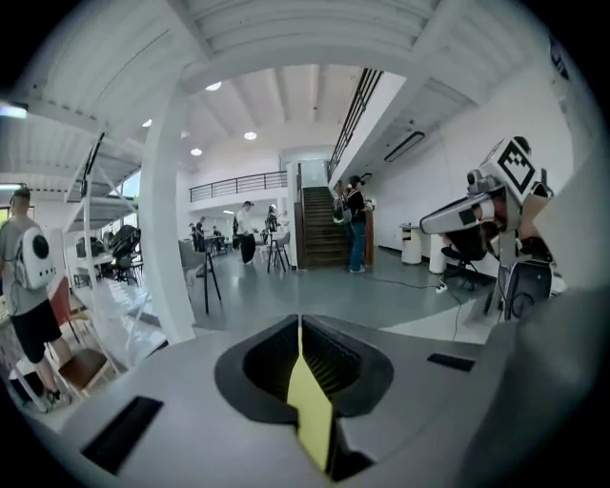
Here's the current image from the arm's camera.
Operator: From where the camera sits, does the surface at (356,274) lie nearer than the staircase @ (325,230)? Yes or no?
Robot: Yes
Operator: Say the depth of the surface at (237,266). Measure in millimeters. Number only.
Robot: 3297
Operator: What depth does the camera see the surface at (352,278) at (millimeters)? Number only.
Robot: 2105
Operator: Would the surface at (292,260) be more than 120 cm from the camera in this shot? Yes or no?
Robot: Yes
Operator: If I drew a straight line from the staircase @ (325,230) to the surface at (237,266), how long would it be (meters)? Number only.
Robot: 2.392
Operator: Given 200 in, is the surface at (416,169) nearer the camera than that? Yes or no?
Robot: Yes
